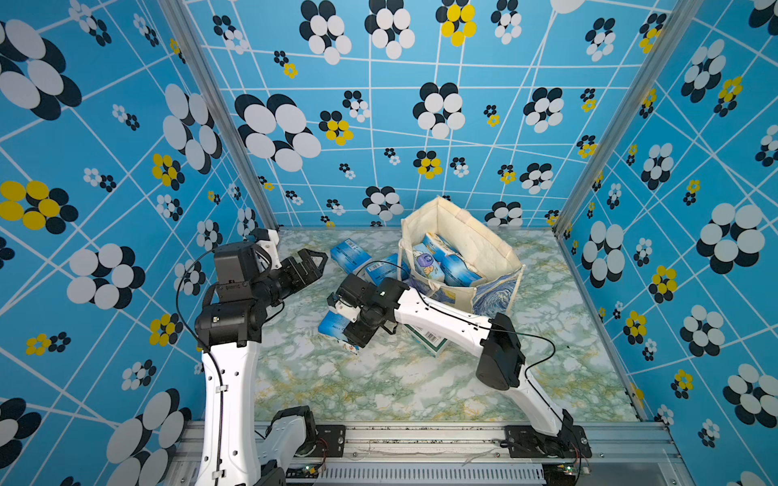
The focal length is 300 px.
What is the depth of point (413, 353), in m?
0.901
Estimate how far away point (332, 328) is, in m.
0.789
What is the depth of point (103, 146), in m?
0.554
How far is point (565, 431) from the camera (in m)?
0.639
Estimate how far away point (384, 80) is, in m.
0.841
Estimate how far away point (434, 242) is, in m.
0.977
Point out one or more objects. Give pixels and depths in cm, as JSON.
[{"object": "aluminium front rail", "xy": [371, 443], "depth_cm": 76.4}]
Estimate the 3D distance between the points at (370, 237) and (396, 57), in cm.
62.3
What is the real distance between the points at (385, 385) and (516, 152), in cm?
85.6
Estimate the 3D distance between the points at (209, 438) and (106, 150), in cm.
56.2
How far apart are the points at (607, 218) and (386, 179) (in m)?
0.760
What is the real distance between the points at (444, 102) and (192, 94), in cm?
68.8
